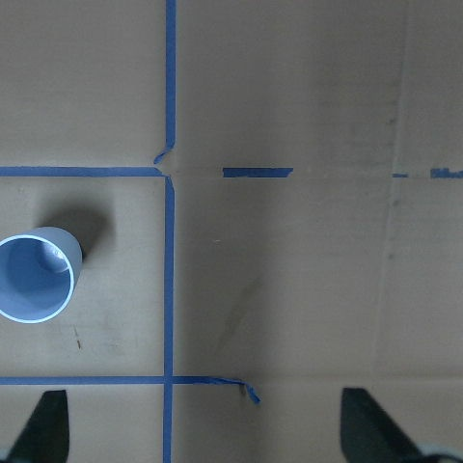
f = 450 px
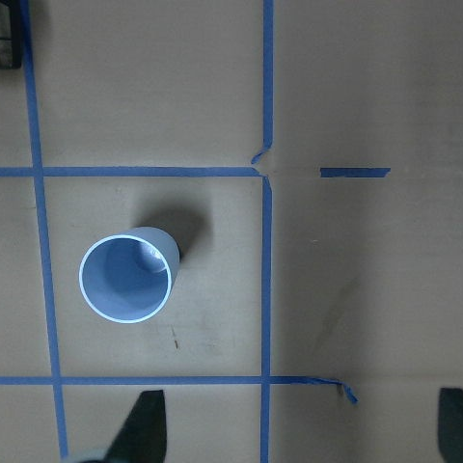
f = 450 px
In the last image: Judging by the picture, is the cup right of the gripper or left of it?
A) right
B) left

B

